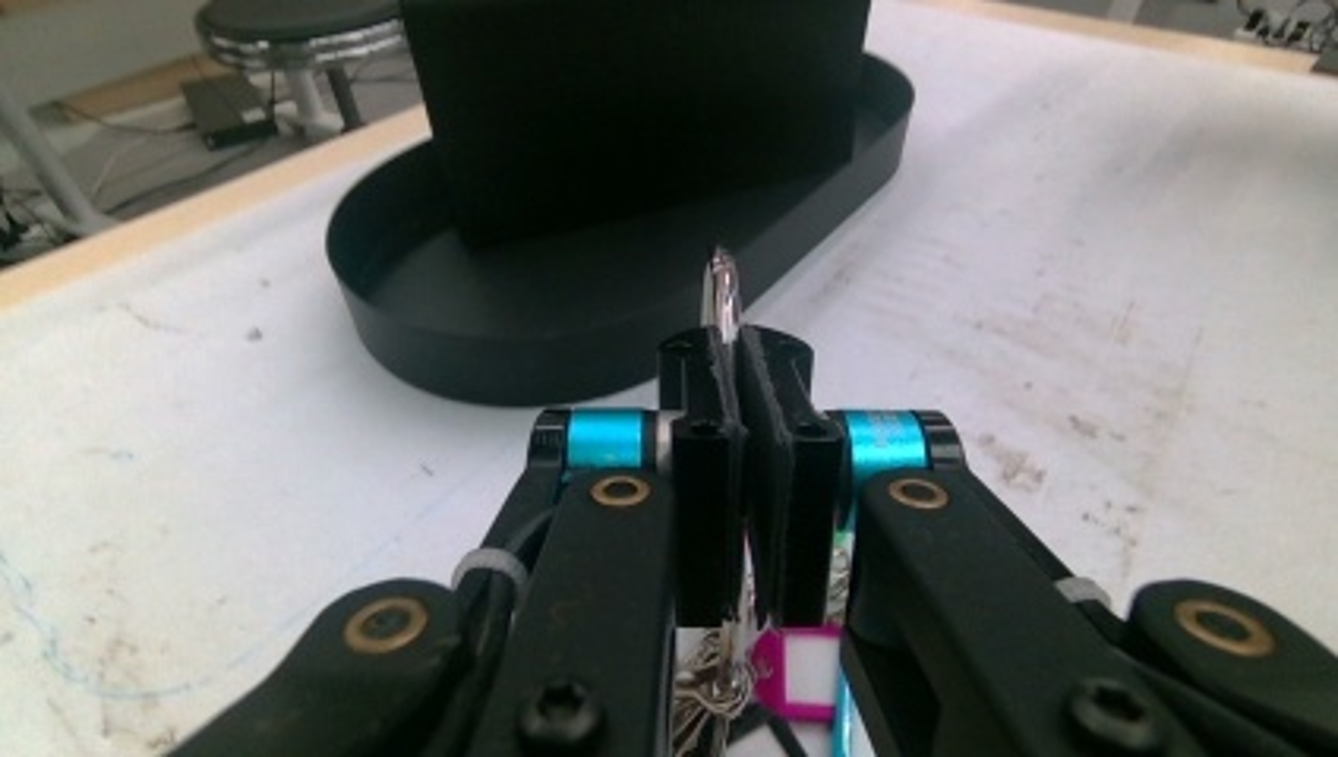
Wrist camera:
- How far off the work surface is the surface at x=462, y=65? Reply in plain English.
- Measured up from the work surface, the surface at x=462, y=65 is at 7.3 cm.
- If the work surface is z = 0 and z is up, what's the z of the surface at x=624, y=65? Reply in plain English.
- The surface at x=624, y=65 is 6.3 cm above the work surface.
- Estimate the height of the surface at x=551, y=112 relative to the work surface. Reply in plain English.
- The surface at x=551, y=112 is 5.1 cm above the work surface.
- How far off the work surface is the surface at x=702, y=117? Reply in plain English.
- Relative to the work surface, the height of the surface at x=702, y=117 is 3.8 cm.
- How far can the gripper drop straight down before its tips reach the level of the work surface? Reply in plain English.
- To bring its tips level with the work surface, the hand must descend 7.6 cm.
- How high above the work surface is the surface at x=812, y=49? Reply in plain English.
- The surface at x=812, y=49 is 5.8 cm above the work surface.
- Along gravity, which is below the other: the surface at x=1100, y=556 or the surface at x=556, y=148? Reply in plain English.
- Of the surface at x=1100, y=556 and the surface at x=556, y=148, the surface at x=1100, y=556 is lower.
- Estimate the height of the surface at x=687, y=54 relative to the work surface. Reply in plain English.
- Relative to the work surface, the height of the surface at x=687, y=54 is 6.3 cm.
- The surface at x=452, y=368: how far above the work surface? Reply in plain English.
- The surface at x=452, y=368 is 1.6 cm above the work surface.
